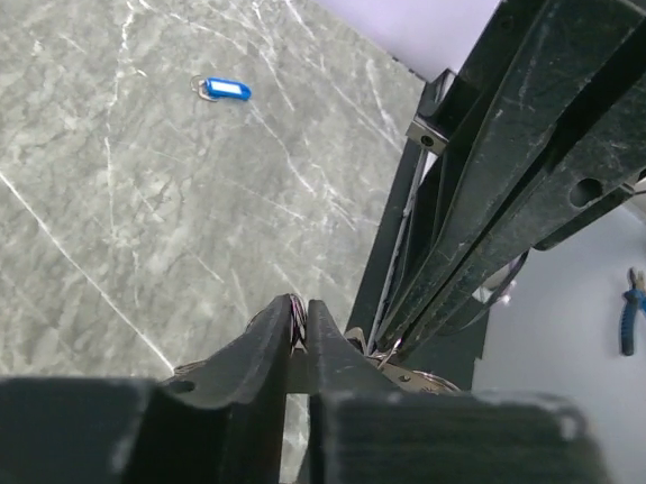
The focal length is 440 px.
Prompt: How far back from the lens is point [337, 306]? In centimeters, please. Format: JSON
Response: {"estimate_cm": 41.3}

Prompt: What's the camera depth reading for point [182, 115]? In centimeters, please. Format: JSON
Response: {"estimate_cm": 41.7}

Prompt: Figure out whether point [440, 358] or point [365, 113] is nearer the camera. Format: JSON
Response: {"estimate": "point [440, 358]"}

Prompt: Which is nearer to us in this shot, point [378, 401] or point [329, 239]? Format: JSON
Response: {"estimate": "point [378, 401]"}

